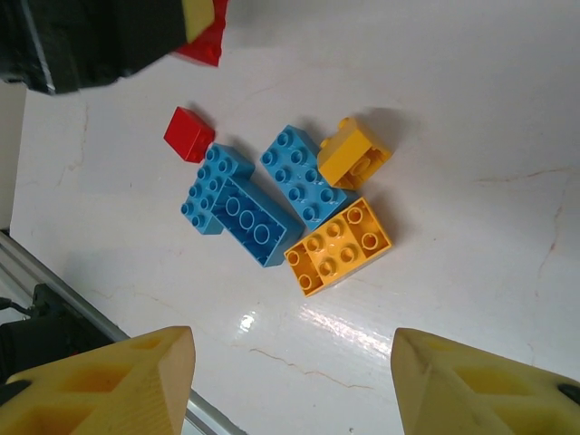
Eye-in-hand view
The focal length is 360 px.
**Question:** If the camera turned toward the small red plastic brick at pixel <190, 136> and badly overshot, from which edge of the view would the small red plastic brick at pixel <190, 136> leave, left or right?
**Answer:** right

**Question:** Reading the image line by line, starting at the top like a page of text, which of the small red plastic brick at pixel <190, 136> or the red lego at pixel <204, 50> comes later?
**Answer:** the small red plastic brick

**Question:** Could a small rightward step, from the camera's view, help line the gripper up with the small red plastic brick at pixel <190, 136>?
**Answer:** no

